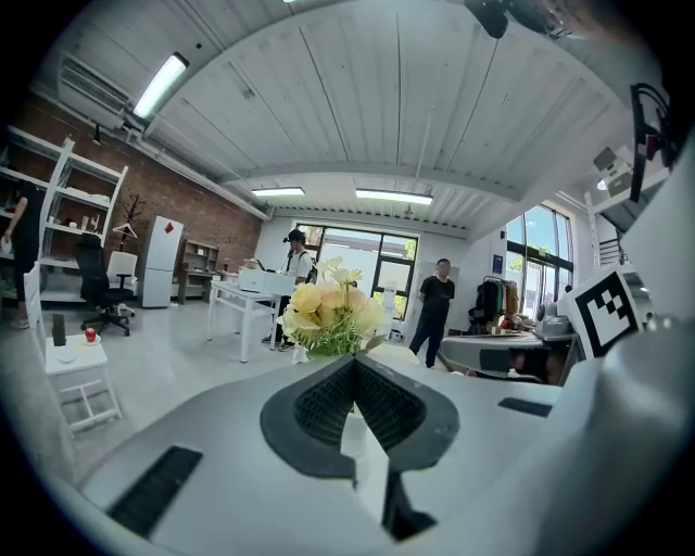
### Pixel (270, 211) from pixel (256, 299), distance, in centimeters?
approximately 367.8 centimeters

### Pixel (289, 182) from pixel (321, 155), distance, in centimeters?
approximately 122.6 centimeters

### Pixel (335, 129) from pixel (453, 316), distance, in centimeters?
approximately 419.9 centimeters

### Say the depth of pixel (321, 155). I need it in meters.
approximately 2.109 meters

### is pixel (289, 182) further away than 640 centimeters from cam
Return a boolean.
false

